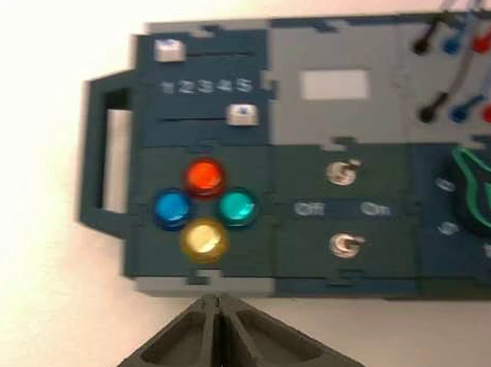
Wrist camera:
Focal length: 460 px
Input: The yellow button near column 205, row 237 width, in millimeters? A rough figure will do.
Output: 33 mm
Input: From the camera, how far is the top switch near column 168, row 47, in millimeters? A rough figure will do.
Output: 362 mm
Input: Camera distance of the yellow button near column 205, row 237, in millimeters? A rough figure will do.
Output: 324 mm
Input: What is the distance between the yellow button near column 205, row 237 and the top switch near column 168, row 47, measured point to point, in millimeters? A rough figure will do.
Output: 160 mm
